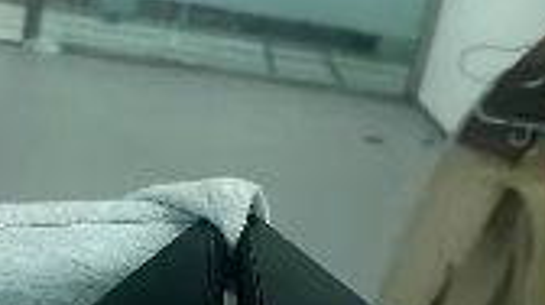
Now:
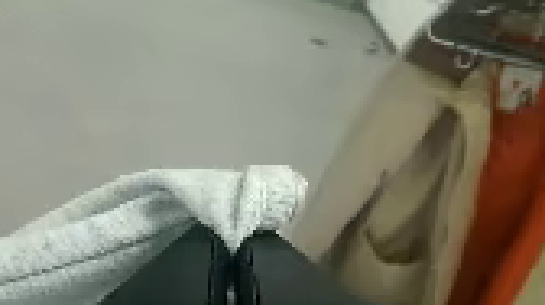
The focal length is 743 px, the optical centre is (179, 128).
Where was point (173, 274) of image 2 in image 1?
on the gripper
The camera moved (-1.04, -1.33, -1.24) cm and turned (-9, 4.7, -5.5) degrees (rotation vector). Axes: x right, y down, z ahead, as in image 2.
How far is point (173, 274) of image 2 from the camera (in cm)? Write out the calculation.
In image 1: it moves with the camera, so can't triangulate
Depth by eye: about 12.8 cm
